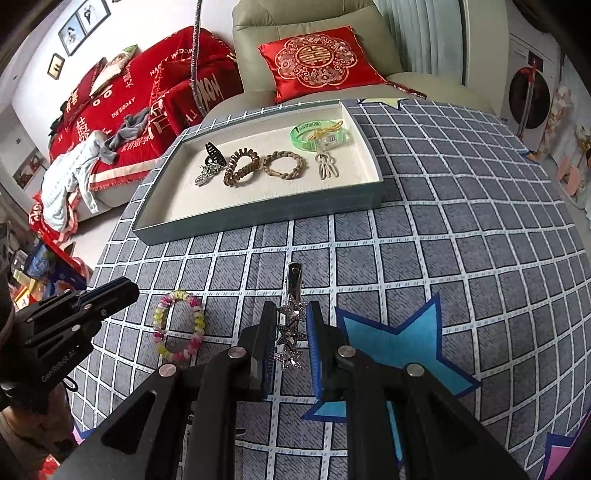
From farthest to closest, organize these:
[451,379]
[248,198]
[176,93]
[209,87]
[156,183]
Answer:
[209,87] → [176,93] → [156,183] → [248,198] → [451,379]

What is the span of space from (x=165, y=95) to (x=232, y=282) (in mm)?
890

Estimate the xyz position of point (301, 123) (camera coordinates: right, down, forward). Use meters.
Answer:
(0.019, -0.209, 0.327)

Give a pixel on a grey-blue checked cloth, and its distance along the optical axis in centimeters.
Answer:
[462,229], 17.4 centimeters

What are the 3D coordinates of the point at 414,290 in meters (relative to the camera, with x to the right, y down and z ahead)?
(0.100, 0.030, 0.160)

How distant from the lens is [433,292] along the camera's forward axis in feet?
0.507

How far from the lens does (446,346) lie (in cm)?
13.0

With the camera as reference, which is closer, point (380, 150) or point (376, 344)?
point (376, 344)

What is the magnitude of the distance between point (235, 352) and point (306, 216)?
0.542 ft

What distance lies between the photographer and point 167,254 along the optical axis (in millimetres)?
244

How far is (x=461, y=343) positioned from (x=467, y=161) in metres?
0.239

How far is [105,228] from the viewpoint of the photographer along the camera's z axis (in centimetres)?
138.2

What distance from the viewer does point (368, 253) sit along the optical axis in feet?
0.613

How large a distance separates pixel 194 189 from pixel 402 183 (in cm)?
26.9

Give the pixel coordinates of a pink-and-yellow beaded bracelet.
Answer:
[179,327]

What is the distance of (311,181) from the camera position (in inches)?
9.66

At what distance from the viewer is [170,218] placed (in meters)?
0.274

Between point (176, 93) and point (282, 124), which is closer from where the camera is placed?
point (282, 124)

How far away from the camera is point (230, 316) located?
0.185 metres

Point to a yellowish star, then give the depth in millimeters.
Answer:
(387,101), 340 millimeters
